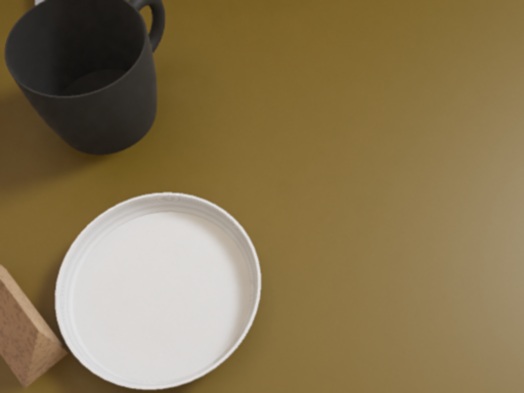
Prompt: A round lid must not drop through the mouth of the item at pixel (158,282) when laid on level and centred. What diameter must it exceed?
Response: Roughly 12 cm.

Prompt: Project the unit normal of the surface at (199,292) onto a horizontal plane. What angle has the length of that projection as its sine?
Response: Roughly 0°.

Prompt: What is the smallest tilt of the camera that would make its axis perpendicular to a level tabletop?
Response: Roughly 28°.

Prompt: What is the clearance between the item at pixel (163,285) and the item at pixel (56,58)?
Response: Roughly 5 cm.

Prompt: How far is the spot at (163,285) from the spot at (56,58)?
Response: Roughly 19 cm.

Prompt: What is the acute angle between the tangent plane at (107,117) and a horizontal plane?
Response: Roughly 87°.

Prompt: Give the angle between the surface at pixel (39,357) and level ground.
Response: Roughly 90°.

